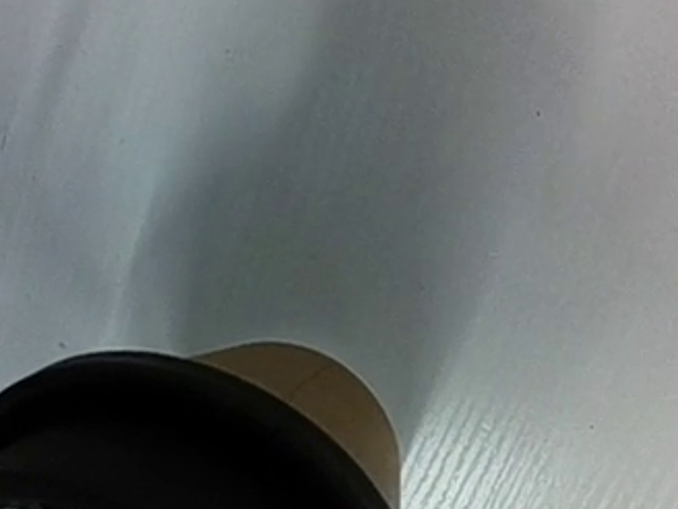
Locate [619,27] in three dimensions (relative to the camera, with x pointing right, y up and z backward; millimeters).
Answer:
(71, 58, -166)

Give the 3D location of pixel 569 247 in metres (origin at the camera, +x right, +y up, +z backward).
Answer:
(0.058, 0.003, -0.173)

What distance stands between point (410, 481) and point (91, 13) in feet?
0.528

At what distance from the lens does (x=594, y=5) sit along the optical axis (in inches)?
6.57

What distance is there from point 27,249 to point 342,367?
10.2 cm

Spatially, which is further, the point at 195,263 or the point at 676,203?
the point at 195,263

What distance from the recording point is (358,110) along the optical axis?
180mm

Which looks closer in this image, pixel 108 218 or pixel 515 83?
pixel 515 83

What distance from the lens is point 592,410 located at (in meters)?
0.174

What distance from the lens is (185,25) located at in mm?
187

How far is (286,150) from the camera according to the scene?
0.606 feet

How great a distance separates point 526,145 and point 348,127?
45 millimetres

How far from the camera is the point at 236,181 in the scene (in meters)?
0.188

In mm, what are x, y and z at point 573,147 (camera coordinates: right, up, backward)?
(59, 27, -171)

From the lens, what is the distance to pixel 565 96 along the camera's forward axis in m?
0.170

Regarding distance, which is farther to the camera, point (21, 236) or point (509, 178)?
point (21, 236)

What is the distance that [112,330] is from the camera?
19.8 cm

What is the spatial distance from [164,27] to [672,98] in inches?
5.36

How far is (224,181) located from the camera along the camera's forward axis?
0.188 m

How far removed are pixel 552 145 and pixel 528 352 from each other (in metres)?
0.053

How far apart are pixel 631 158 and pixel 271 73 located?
0.095 meters
